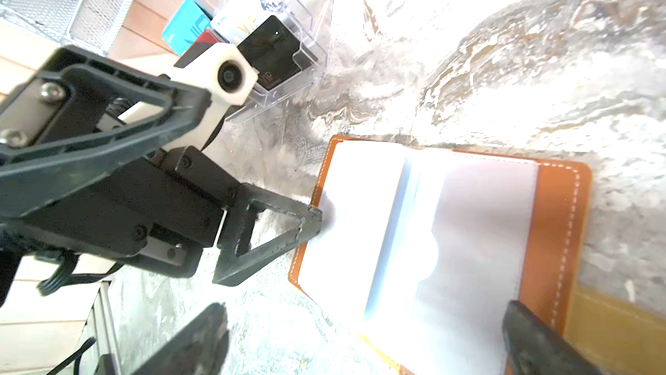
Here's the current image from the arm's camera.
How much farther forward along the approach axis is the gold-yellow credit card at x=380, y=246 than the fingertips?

55 mm

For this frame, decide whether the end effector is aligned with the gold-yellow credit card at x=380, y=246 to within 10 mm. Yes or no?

no

